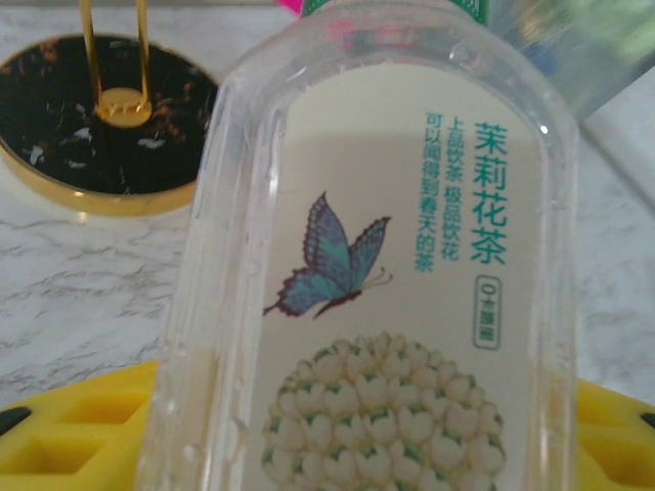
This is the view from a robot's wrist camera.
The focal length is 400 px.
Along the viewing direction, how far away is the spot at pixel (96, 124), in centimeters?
Looks like 26.2 cm.
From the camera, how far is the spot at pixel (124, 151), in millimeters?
Depth: 259 mm.
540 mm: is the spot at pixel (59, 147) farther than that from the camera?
nope
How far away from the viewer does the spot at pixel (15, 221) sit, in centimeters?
Around 23.5 cm.
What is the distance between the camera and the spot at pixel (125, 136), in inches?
10.4 in or so.
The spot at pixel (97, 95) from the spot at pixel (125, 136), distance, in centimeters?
Just about 3.0 cm.
